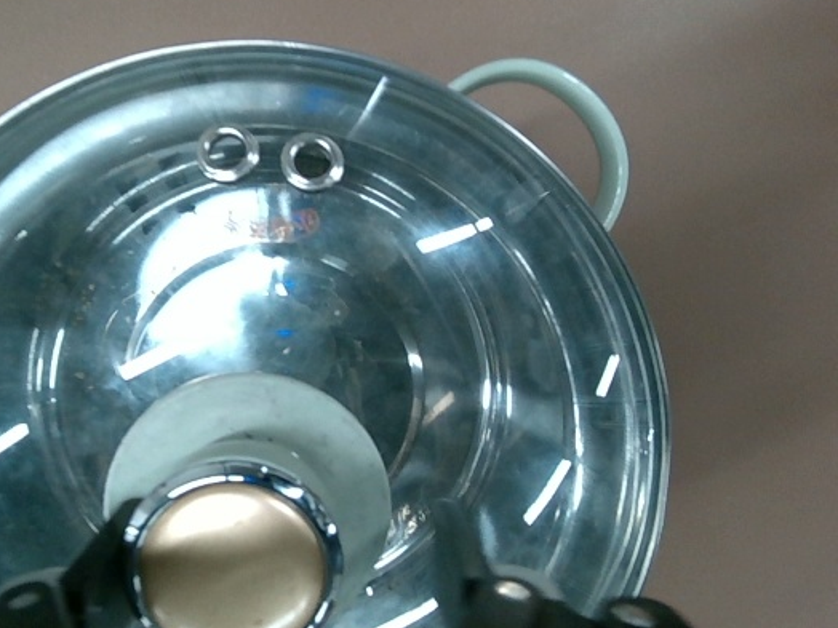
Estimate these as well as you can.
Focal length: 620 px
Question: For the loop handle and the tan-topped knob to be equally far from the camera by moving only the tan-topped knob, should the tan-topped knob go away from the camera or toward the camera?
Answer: away from the camera

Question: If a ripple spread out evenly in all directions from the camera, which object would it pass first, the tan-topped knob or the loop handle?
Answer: the tan-topped knob

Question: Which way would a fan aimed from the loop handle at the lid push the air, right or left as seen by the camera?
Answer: left

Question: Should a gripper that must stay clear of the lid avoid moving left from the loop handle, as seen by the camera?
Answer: yes

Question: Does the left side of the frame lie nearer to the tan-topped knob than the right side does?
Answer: yes

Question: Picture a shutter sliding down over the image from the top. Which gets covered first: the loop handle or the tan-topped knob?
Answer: the loop handle

